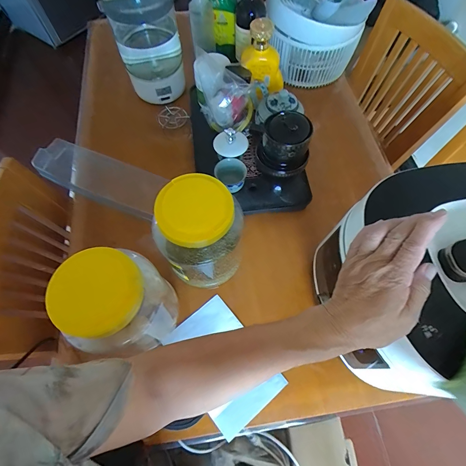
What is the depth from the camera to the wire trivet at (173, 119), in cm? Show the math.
Edge pixels: (156, 117), (189, 117)
Physical span parallel to the image plane ≈ 9.1 cm
Apparent span = 189 - 156 = 33 px
Focal length ≈ 280 px
Depth = focal length · physical span / apparent span = 280 · 9.1 / 33 = 77.2 cm
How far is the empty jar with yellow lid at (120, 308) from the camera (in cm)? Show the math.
Edge pixels: (44, 300), (178, 300)
Physical span parallel to the image plane ≈ 22.1 cm
Apparent span = 178 - 44 = 134 px
Depth = focal length · physical span / apparent span = 280 · 22.1 / 134 = 46.2 cm
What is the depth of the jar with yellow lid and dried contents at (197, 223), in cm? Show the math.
Edge pixels: (198, 173), (198, 287)
Physical span parallel to the image plane ≈ 20.9 cm
Apparent span = 287 - 173 = 114 px
Depth = focal length · physical span / apparent span = 280 · 20.9 / 114 = 51.3 cm
